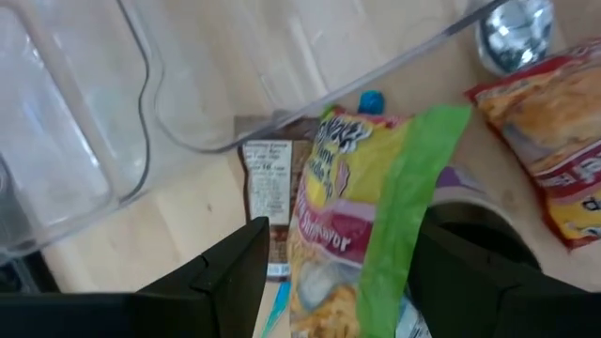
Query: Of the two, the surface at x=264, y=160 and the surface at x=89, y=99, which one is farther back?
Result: surface at x=89, y=99
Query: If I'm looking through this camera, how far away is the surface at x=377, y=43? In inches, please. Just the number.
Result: 7.9
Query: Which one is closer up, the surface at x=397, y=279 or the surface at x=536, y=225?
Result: surface at x=397, y=279
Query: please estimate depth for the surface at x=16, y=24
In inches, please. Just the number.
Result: 11.8
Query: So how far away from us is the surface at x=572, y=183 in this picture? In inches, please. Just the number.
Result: 5.6
